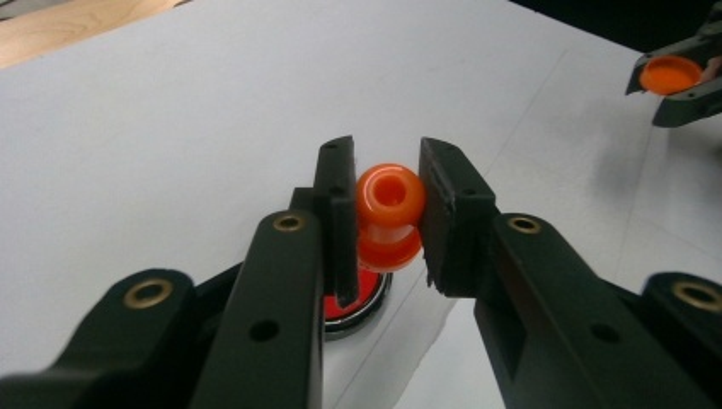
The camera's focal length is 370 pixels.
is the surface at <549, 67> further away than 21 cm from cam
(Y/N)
Y
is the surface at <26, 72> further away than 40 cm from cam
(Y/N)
N
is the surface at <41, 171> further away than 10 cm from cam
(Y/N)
Y
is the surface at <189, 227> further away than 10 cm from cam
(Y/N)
Y
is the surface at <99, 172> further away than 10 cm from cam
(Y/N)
Y
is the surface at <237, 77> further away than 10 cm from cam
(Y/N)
Y
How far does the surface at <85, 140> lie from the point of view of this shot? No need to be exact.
22 cm.
